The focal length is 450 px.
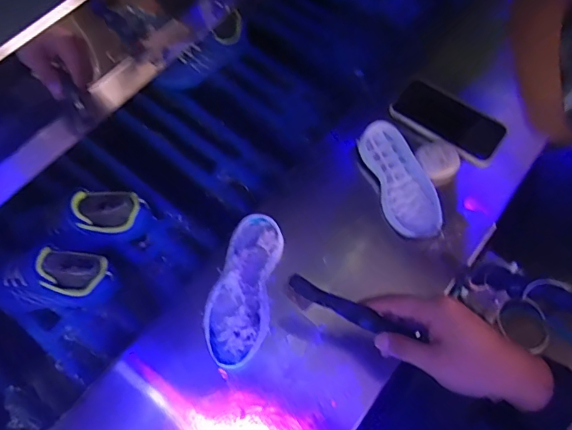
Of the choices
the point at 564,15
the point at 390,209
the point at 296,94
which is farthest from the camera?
the point at 296,94

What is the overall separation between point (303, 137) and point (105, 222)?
30.4 cm

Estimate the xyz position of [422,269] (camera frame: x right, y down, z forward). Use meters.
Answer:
(0.171, 0.069, 0.567)

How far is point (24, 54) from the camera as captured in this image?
0.545 m

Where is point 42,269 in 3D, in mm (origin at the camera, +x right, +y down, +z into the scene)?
(-271, 61, 503)

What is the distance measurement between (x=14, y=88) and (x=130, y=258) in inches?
12.72

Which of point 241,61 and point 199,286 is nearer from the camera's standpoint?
point 199,286

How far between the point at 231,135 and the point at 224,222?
14.0cm

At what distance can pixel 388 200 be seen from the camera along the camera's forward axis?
0.575 meters

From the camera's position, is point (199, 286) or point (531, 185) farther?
point (531, 185)

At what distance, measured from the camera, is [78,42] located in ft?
1.845

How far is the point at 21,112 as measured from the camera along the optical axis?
2.167 feet

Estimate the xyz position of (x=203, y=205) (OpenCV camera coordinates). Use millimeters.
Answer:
(-118, -14, 641)

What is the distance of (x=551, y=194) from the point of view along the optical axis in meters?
0.646

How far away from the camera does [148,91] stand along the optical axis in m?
0.700

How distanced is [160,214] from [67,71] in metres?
0.209

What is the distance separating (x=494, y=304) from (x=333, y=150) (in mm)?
296

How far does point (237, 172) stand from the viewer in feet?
2.127

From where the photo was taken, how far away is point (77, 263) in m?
0.514

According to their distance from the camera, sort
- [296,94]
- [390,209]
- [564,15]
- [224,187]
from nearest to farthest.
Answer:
[564,15], [390,209], [224,187], [296,94]

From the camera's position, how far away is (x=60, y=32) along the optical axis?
54.3 centimetres

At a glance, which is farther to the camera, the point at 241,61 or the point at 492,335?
the point at 241,61

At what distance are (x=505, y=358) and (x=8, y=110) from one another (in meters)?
0.706
